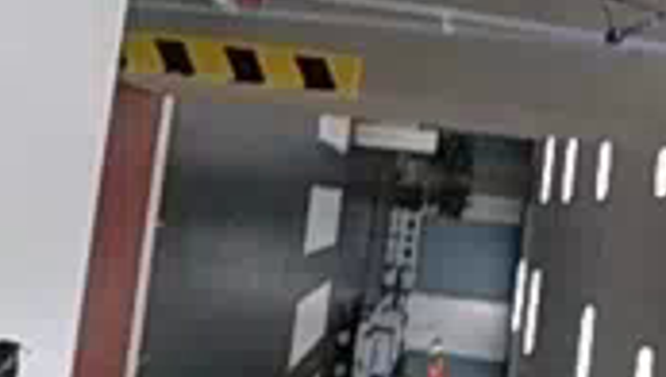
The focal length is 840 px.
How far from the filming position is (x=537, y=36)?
197.3cm

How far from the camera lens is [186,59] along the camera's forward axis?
2.198 metres

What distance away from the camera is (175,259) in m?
3.525

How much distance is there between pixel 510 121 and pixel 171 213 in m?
1.530

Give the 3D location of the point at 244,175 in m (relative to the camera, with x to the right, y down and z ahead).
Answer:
(-0.471, -0.078, 4.496)

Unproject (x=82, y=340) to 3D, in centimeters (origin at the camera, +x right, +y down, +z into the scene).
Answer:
(-78.3, 47.4, 266.8)

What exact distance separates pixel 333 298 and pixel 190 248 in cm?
524.6

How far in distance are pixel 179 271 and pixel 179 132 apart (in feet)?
2.029

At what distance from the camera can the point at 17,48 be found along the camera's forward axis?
456mm

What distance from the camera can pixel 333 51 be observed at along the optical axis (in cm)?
212.0

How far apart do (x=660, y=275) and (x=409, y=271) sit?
803.1cm

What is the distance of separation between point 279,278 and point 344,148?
2.715 m

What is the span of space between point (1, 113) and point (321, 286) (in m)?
7.707

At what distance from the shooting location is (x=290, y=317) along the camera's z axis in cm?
653.6

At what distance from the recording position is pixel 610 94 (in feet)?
6.646

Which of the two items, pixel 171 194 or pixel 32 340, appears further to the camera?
pixel 171 194

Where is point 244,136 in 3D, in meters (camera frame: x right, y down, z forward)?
(-0.462, -0.278, 4.395)

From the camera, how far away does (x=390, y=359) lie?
990.8 centimetres

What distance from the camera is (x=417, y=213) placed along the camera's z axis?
14.256 metres
